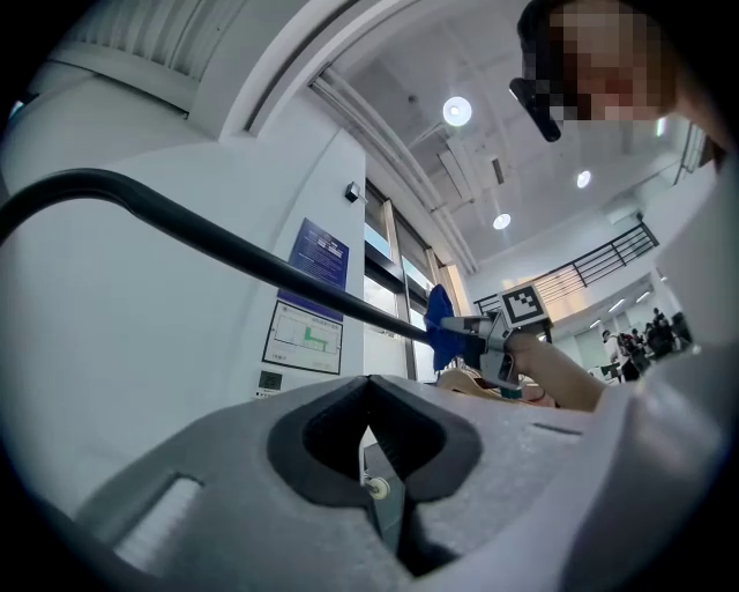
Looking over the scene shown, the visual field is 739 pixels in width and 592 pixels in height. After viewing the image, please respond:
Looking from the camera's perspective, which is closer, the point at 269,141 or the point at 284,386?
the point at 284,386

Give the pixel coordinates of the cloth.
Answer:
(435, 327)

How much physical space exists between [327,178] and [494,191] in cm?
453.7

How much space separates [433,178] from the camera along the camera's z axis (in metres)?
3.384

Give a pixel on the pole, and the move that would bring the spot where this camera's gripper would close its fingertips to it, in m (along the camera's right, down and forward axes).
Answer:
(230, 250), offset (-0.117, -0.086, 0.004)

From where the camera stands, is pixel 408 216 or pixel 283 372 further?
pixel 408 216

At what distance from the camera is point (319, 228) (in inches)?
33.88

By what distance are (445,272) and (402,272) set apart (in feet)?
10.532

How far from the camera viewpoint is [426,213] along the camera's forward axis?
360.3 centimetres

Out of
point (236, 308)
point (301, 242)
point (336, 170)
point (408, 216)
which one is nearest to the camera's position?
point (236, 308)

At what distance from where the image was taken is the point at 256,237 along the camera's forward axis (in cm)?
58.9

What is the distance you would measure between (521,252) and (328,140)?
596.6 centimetres

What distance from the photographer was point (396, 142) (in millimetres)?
2410

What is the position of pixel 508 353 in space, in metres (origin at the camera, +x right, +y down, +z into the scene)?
(0.213, 0.093, 0.219)

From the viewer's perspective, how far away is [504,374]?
216mm

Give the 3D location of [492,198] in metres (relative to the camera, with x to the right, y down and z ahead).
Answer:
(3.185, -2.445, 3.655)

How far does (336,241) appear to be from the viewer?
93.1 centimetres

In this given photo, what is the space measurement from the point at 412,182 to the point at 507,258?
4.010 m

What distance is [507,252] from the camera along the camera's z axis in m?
4.691
